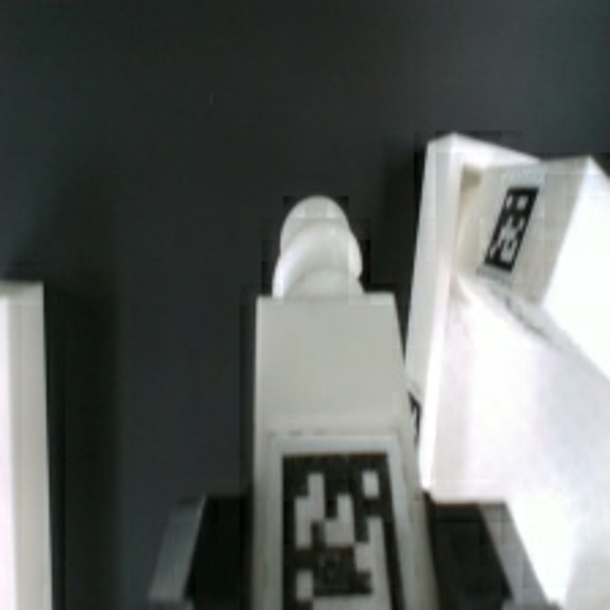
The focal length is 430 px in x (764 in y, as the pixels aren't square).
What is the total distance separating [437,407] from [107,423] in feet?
0.554

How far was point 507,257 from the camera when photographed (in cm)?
17.5

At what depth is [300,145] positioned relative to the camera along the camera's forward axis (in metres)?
0.214

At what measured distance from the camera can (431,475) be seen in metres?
0.230

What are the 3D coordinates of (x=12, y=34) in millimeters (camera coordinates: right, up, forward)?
(-137, 69, 198)

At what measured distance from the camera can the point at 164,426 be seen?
21.9cm

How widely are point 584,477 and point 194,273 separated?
219mm

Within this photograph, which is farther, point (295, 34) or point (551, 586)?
point (551, 586)

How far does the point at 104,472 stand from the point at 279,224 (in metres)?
0.113

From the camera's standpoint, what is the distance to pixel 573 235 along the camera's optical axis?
14.7cm

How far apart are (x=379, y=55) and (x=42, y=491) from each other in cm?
20.6

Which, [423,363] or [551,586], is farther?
[551,586]

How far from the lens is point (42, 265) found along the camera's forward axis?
0.208 metres

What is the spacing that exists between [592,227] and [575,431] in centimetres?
11.4

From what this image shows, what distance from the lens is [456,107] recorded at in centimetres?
21.9

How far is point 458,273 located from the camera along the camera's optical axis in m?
0.216

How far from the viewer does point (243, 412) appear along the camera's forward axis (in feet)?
0.727

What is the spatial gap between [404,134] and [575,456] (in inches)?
5.43

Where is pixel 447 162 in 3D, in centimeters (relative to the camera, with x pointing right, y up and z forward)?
(6.6, 3.7, 20.4)

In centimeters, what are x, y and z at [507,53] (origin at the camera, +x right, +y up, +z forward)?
(10.0, 7.0, 21.9)
